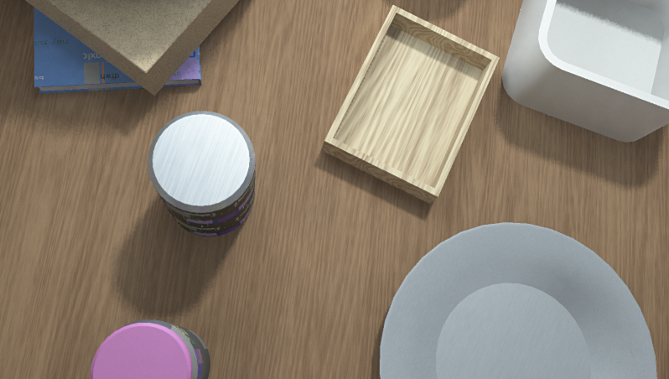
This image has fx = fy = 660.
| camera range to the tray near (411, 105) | 23.8 inches. |
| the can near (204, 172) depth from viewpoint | 18.1 inches. |
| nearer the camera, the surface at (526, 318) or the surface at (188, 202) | The surface at (188, 202). |
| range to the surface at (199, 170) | 18.1 inches. |
